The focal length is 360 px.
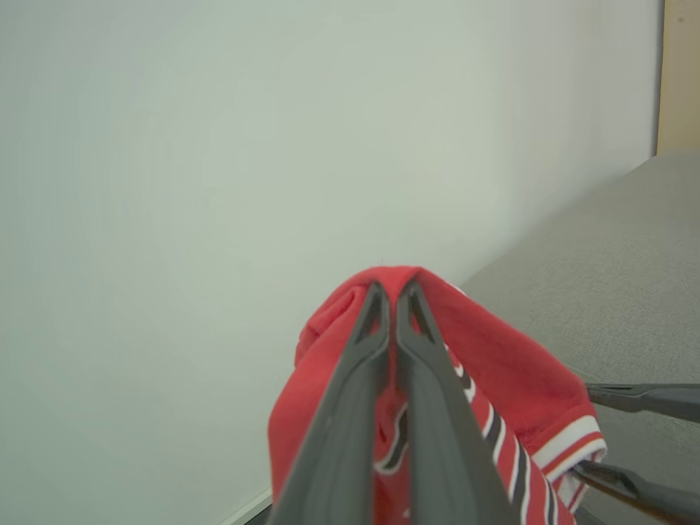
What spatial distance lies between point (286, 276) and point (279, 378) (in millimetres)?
189

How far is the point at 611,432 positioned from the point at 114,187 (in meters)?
0.652

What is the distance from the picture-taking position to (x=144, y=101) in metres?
0.454

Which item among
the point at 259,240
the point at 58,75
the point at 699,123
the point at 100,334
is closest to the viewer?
the point at 58,75

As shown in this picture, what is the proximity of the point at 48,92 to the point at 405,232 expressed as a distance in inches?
20.10

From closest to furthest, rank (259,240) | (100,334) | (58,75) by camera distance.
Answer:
(58,75) → (100,334) → (259,240)

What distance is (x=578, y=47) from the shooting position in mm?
727

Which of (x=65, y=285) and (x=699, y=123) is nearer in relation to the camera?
(x=65, y=285)

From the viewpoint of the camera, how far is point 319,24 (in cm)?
51.9

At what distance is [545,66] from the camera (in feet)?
2.505

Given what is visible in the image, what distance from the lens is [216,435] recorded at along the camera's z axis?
592mm

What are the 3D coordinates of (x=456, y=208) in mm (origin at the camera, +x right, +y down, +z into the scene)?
(210, -106, 676)

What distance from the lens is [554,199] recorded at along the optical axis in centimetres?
83.3

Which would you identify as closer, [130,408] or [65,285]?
[65,285]

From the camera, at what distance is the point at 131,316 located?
1.625ft

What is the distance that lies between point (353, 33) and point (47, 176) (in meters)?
0.441

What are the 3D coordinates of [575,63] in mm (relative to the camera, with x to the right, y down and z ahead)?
(511, -457, 743)

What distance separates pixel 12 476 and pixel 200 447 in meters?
0.232

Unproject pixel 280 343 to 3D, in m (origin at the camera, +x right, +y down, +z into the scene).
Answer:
(-0.123, 0.143, 0.628)

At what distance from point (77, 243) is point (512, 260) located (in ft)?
2.253

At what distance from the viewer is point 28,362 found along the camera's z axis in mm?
441

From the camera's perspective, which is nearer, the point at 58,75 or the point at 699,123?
the point at 58,75

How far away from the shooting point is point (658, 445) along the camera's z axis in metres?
0.312
